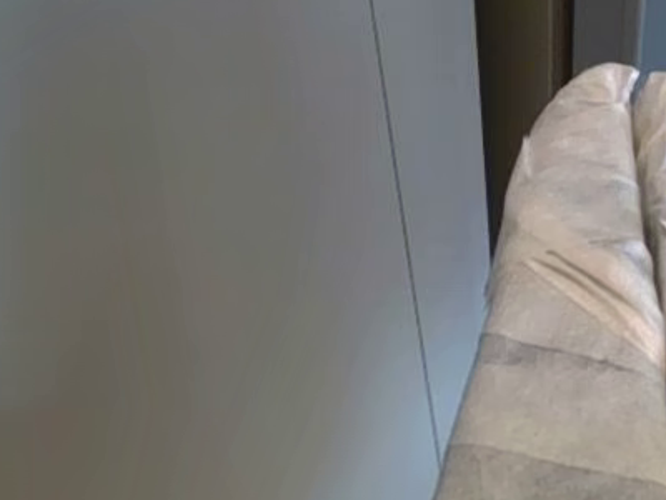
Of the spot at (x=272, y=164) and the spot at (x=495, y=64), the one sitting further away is the spot at (x=495, y=64).
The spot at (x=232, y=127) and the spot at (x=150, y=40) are 6.6 cm apart.
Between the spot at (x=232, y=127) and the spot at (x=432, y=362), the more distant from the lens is the spot at (x=432, y=362).
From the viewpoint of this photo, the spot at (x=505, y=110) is 63.3 cm away.
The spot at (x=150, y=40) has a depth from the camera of 42.7 cm.
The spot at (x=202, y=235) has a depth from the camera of 50.8 cm.
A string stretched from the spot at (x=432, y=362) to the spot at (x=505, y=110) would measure 18.6 cm.
